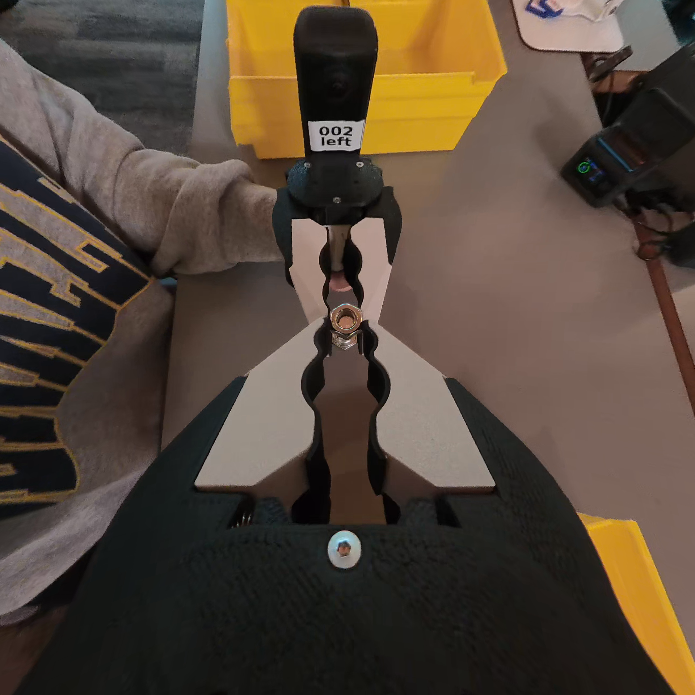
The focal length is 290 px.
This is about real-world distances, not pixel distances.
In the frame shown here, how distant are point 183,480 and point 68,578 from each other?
417mm

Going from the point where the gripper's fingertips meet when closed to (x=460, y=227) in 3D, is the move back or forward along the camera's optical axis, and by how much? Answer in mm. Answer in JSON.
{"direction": "forward", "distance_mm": 218}

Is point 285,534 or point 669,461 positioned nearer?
point 285,534

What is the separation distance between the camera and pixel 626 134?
352mm

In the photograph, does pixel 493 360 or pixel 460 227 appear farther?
pixel 460 227

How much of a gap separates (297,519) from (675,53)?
82.0 centimetres

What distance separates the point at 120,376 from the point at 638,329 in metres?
0.573

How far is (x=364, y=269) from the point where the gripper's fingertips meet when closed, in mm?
57

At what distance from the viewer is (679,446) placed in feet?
1.049

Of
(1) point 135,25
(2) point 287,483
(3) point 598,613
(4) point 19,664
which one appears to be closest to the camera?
(3) point 598,613

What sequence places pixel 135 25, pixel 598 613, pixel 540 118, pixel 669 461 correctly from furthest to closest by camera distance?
1. pixel 135 25
2. pixel 540 118
3. pixel 669 461
4. pixel 598 613

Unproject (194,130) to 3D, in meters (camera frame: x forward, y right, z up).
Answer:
(0.384, -0.201, 0.286)

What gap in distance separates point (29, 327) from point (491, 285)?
1.426ft

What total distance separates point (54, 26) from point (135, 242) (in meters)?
1.929

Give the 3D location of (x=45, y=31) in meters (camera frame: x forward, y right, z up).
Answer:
(1.262, -1.307, 1.366)

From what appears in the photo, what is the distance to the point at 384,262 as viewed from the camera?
0.196 metres

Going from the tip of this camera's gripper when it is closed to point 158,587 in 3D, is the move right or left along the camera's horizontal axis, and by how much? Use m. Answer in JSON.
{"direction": "left", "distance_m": 0.030}

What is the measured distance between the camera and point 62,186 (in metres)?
0.261

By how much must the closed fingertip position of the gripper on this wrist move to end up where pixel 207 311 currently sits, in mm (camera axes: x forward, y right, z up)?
(173, -156, 26)

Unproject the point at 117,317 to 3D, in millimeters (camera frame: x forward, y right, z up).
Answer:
(273, -215, 28)

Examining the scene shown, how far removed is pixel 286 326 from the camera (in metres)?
0.328

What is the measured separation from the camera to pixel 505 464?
6.8 centimetres

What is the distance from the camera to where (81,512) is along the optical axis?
265 millimetres

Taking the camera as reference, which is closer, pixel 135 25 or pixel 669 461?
pixel 669 461

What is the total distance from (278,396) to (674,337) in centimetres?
49.1

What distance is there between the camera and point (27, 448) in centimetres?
21.4

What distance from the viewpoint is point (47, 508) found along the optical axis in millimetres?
239
